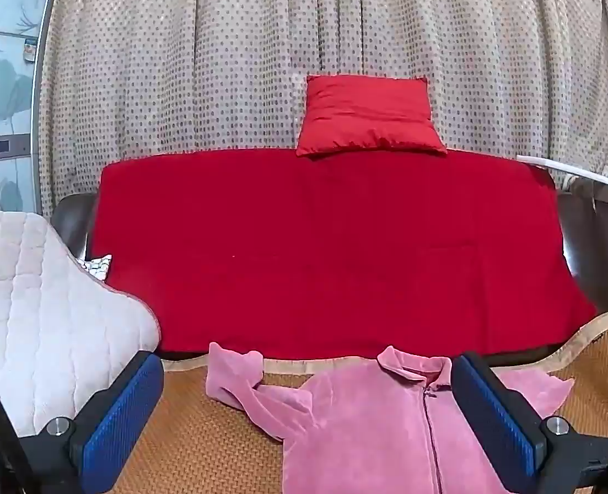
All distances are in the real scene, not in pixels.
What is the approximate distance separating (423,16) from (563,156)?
70.1 centimetres

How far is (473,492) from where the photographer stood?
0.308 meters

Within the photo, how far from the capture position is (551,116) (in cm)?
90.6

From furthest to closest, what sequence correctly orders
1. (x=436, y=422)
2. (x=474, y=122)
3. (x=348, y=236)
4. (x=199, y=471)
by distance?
(x=474, y=122) > (x=348, y=236) > (x=436, y=422) > (x=199, y=471)

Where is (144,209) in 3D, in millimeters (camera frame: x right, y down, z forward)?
(-442, -106, 858)

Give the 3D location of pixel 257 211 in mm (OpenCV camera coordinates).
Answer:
(-114, -87, 823)

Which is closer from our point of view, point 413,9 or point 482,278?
point 482,278

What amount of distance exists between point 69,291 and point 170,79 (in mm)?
749

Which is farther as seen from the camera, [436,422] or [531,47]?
[531,47]

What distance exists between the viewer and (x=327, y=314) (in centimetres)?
72.5

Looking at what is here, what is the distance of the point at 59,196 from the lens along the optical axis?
1.091 m

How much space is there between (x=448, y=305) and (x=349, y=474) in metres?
0.444

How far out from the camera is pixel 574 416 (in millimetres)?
410

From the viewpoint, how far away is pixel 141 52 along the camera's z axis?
0.938 meters

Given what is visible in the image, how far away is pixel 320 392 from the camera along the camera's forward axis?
0.543 meters

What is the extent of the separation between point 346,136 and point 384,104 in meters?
0.205

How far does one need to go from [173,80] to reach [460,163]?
3.034 feet

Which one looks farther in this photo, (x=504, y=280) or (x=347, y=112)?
(x=347, y=112)

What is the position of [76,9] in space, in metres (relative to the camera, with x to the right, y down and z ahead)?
(-0.899, -0.950, 0.852)

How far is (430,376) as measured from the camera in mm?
576

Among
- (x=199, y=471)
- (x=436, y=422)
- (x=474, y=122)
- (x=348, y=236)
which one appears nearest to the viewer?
(x=199, y=471)

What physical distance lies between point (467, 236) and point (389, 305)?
0.250 meters

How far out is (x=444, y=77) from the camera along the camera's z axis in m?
0.951
